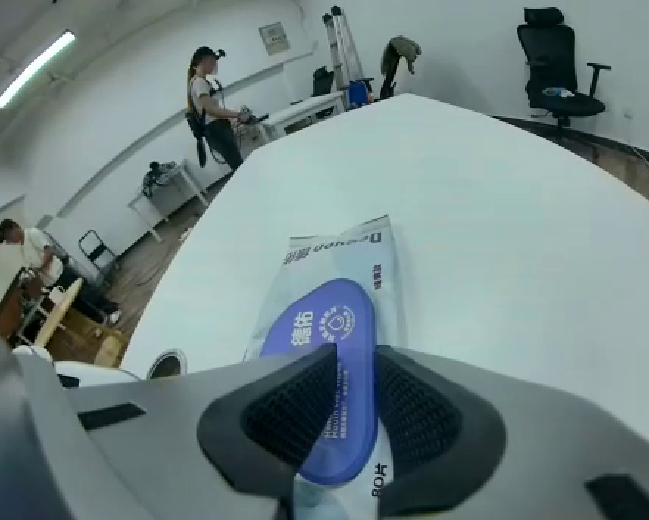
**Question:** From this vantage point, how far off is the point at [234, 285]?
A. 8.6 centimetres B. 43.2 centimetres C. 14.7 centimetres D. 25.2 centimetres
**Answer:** D

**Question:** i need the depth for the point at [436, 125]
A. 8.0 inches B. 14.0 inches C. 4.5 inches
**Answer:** B

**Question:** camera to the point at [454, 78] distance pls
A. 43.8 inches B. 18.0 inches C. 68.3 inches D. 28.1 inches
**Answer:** C

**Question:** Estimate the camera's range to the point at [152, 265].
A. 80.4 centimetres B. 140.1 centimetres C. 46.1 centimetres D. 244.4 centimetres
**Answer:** D

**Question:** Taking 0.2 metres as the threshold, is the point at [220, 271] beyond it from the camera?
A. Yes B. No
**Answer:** A

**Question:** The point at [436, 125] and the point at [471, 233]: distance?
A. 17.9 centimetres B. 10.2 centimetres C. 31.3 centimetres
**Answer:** C

